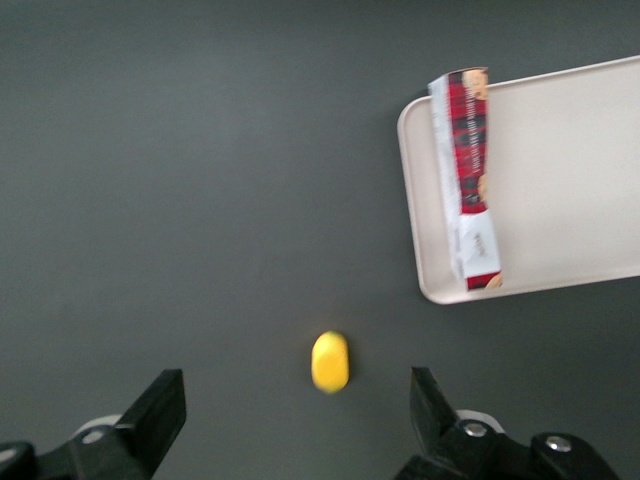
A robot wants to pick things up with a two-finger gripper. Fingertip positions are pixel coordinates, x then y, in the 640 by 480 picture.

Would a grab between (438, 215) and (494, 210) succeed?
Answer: Yes

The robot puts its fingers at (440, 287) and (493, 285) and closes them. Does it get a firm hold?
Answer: No

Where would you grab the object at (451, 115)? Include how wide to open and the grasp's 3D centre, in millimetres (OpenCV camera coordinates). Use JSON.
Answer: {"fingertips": [[436, 203], [490, 194]], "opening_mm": 63, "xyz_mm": [164, -54, 452]}

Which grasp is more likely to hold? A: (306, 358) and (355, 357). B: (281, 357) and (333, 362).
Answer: A

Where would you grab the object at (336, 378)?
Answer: [[305, 357], [355, 358]]

